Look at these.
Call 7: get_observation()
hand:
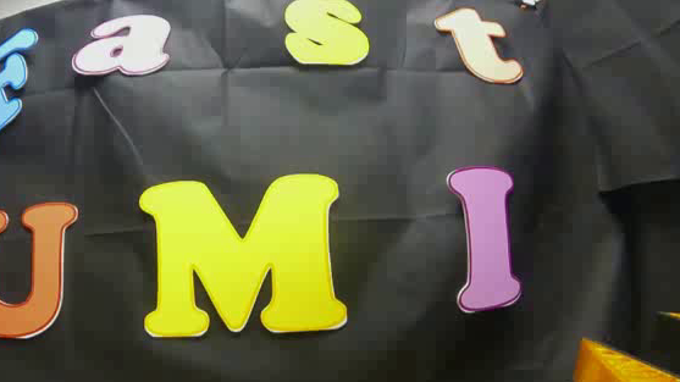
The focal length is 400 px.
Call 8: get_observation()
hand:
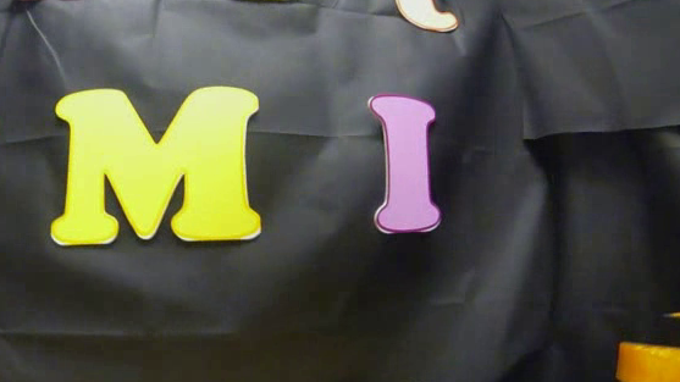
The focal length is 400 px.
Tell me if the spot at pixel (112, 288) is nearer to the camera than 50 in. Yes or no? yes
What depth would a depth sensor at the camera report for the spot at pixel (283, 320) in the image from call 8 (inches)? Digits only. 24.5
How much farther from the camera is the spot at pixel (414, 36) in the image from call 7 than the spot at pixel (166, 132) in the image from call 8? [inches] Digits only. 10.5
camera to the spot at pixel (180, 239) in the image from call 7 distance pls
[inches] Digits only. 23.8
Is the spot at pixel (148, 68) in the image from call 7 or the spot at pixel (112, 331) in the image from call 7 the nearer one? spot at pixel (112, 331) in the image from call 7
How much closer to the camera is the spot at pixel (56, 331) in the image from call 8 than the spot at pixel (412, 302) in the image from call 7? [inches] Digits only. 7.8
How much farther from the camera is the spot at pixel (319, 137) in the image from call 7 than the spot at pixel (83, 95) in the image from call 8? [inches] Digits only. 6.7
